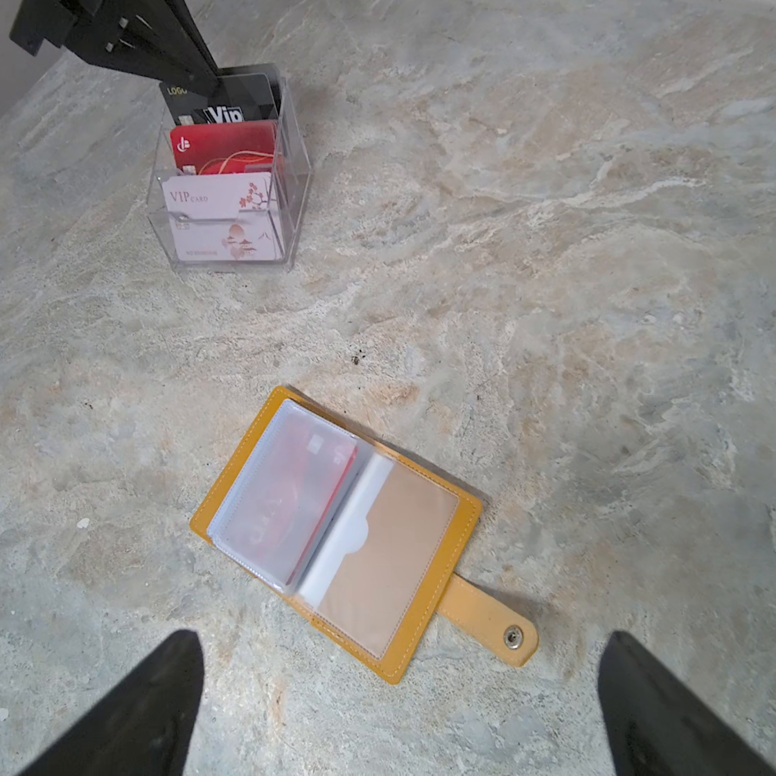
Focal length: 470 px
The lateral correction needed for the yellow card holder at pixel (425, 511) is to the right.
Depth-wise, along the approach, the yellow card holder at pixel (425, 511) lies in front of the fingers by 155mm.
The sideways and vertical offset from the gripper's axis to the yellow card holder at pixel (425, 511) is 23mm to the right and 96mm down.
